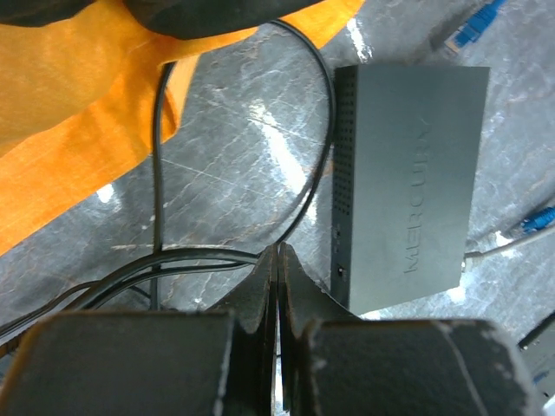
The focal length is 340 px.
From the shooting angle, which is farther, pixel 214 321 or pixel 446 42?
pixel 446 42

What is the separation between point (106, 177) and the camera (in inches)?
6.59

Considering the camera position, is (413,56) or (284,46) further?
(413,56)

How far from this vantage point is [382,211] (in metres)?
0.213

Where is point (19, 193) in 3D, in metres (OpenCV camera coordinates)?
(-0.125, -0.008, 0.159)

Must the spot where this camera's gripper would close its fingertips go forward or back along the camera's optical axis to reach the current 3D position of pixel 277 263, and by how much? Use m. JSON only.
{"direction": "back", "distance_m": 0.028}

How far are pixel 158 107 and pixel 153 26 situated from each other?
0.033 meters

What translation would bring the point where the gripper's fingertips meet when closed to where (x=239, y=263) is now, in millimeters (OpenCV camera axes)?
(-24, 14, 55)

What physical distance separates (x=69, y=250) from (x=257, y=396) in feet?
0.516

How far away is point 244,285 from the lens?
0.098 meters

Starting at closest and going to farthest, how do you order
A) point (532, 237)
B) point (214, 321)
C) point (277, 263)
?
point (214, 321), point (277, 263), point (532, 237)

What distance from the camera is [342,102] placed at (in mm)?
199

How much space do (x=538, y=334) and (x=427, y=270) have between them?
0.777ft

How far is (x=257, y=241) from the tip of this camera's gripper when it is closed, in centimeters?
6.8

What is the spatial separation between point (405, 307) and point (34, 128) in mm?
273

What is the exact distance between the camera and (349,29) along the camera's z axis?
19.9 cm

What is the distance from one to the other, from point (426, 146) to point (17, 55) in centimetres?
20.3

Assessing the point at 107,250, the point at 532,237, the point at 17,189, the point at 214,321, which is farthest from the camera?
the point at 532,237

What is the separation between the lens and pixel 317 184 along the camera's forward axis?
0.715ft

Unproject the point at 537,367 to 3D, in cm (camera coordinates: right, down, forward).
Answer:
(29.2, 18.0, 38.5)

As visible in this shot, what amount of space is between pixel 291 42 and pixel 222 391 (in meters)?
0.192

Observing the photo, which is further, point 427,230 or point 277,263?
point 427,230

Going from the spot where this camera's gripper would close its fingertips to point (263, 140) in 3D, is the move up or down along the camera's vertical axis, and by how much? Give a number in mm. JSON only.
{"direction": "up", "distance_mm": 59}

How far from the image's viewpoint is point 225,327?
0.034 m

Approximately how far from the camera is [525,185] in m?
0.296

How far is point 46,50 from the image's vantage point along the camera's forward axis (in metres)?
0.106

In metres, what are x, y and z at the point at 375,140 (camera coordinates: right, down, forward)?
(0.054, -0.040, 0.197)
